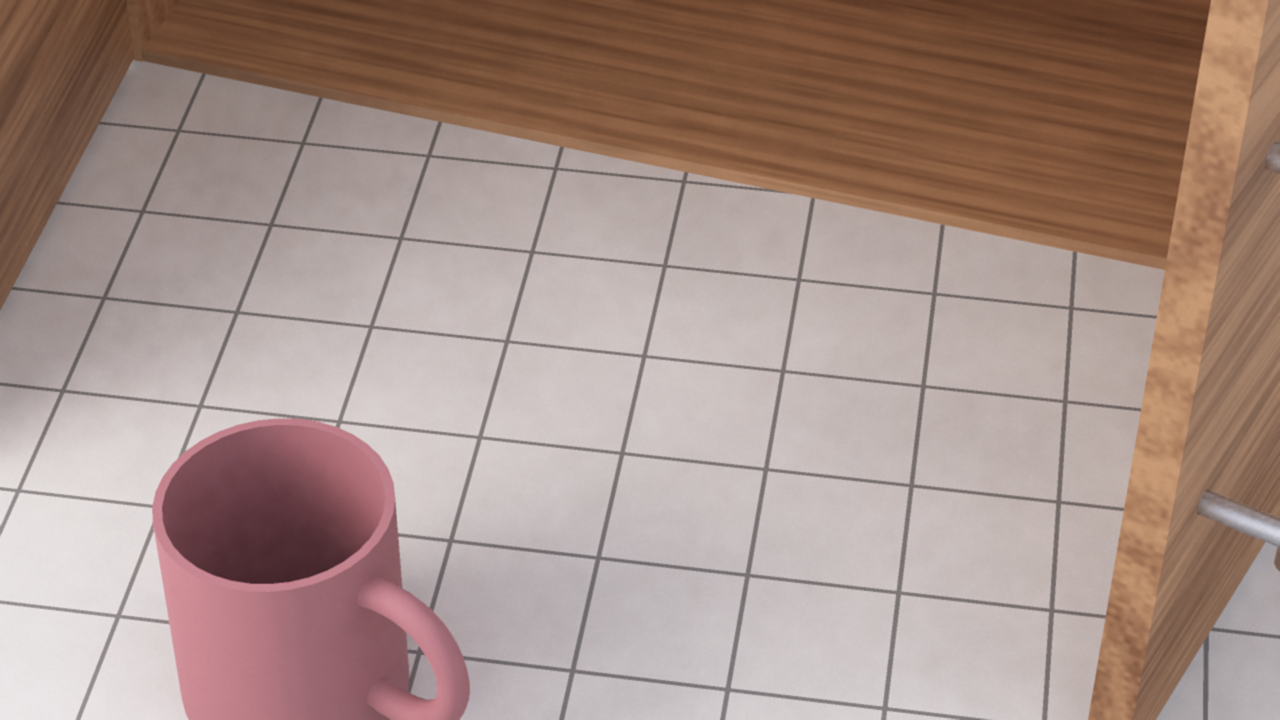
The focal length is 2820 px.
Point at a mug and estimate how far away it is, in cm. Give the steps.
Position in the image: (306, 628)
Endpoints: (166, 601), (400, 563)
Span in pixels = √((400 − 166)² + (601 − 563)²) = 237 px
Real span ≈ 7.1 cm
Distance from the camera = focal length × real span / span in pixels = 2820 × 7.1 / 237 = 84.5 cm
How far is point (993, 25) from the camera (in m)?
1.161
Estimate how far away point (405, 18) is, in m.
1.164
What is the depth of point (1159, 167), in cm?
109.3
